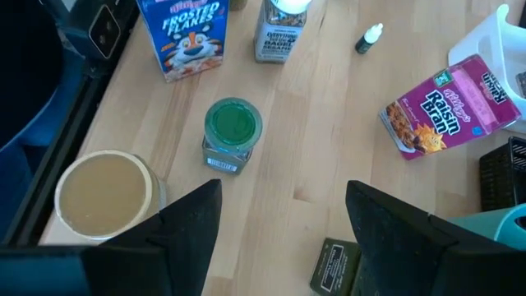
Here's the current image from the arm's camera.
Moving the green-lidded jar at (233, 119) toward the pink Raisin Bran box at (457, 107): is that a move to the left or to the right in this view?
right
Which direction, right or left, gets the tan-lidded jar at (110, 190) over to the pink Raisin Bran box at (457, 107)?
right
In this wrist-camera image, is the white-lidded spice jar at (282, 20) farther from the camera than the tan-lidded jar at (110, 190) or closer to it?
farther
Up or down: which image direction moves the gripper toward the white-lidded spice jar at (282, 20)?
up
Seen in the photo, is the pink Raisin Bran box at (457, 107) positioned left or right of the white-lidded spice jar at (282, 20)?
right
